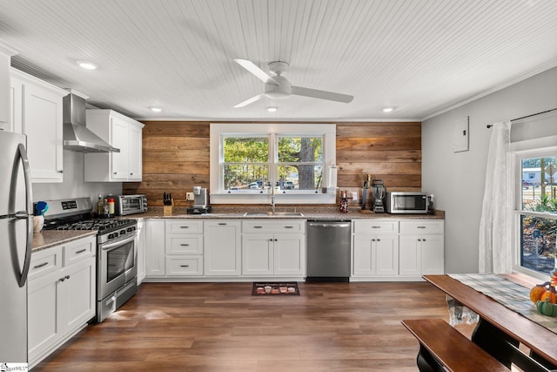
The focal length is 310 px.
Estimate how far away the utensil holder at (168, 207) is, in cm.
449.2
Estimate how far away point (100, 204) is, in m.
4.01
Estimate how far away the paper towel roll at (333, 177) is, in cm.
478.1
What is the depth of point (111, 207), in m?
4.01
